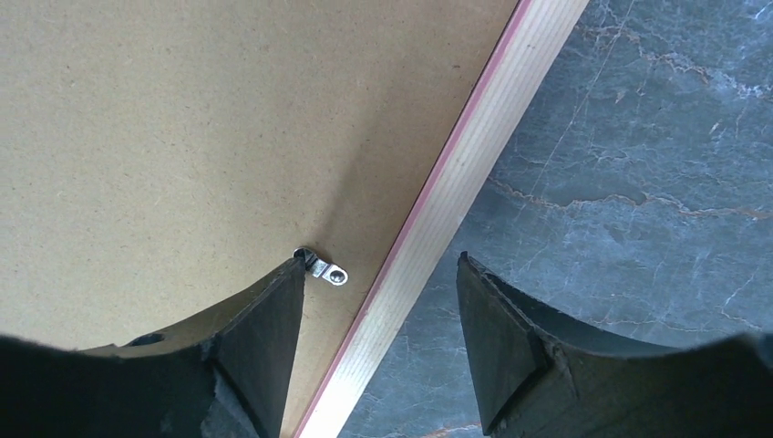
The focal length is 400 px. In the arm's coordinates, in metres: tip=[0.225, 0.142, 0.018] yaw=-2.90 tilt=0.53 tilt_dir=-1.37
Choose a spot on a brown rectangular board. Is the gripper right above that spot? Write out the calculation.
Brown rectangular board: at (543, 20)
Going straight down, the gripper lands at: (380, 263)
Error right in the picture ~ 0.051 m
Error up in the picture ~ 0.083 m
Picture right, in the arm's axes = (cos(yaw), sin(yaw)) = (cos(-2.90), sin(-2.90)) = (-0.971, -0.239)
Picture up, in the arm's axes = (-sin(yaw), cos(yaw)) = (0.239, -0.971)
Move = error right * picture right + error up * picture up = 0.051 * (-0.971, -0.239) + 0.083 * (0.239, -0.971) = (-0.030, -0.093) m
New position = tip + move = (0.225, 0.142) + (-0.030, -0.093) = (0.195, 0.049) m
Distance to move = sqrt((-0.030)**2 + (-0.093)**2) = 0.098 m
Lined up (within 0.02 m)? 0.098 >= 0.02, so no
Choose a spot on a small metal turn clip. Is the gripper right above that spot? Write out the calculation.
Small metal turn clip: at (323, 269)
Going straight down, the gripper lands at: (380, 263)
Error right in the picture ~ -0.022 m
Error up in the picture ~ -0.005 m
Picture right, in the arm's axes = (cos(yaw), sin(yaw)) = (cos(-2.90), sin(-2.90)) = (-0.971, -0.239)
Picture up, in the arm's axes = (-sin(yaw), cos(yaw)) = (0.239, -0.971)
Move = error right * picture right + error up * picture up = -0.022 * (-0.971, -0.239) + (-0.005) * (0.239, -0.971) = (0.020, 0.010) m
New position = tip + move = (0.225, 0.142) + (0.020, 0.010) = (0.245, 0.152) m
Distance to move = sqrt(0.020**2 + 0.010**2) = 0.022 m
Lined up (within 0.02 m)? 0.022 >= 0.02, so no
